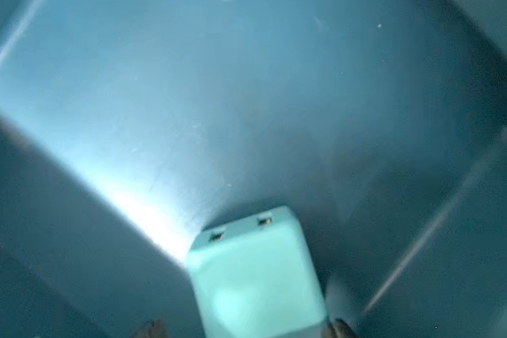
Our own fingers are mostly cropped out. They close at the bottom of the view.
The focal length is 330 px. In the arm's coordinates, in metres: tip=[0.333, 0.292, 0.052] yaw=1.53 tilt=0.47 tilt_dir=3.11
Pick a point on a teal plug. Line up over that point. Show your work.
Teal plug: at (256, 299)
Going straight down, the gripper lands at: (245, 318)
Offset right in the picture ≈ 0.003 m
Offset up in the picture ≈ 0.005 m
Picture right, in the arm's axes = (cos(yaw), sin(yaw)) = (cos(1.53), sin(1.53)) = (0.041, 0.999)
Picture up, in the arm's axes = (-sin(yaw), cos(yaw)) = (-0.999, 0.041)
Move = offset right · picture right + offset up · picture up = 0.003 · (0.041, 0.999) + 0.005 · (-0.999, 0.041) = (-0.005, 0.003) m
Target = tip + move = (0.333, 0.292) + (-0.005, 0.003) = (0.328, 0.295) m
Distance to move = √((-0.005)² + 0.003²) = 0.006 m
Already lined up (within 0.02 m)? 0.006 < 0.02, so yes
